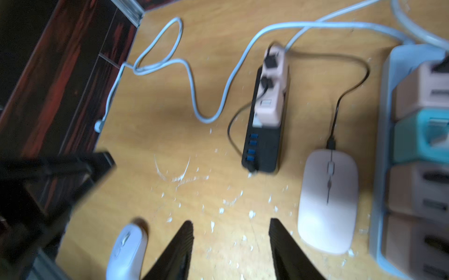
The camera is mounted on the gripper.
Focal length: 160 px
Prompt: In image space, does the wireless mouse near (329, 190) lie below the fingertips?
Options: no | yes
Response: no

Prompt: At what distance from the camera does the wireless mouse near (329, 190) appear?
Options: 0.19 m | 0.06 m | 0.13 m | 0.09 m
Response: 0.19 m

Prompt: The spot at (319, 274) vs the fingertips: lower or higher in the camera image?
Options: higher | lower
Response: lower

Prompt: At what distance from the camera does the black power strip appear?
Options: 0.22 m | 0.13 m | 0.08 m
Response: 0.22 m

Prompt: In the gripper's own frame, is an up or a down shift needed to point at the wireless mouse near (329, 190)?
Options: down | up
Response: down

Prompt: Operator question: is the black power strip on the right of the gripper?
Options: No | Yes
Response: Yes

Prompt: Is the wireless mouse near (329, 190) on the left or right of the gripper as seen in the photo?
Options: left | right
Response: right

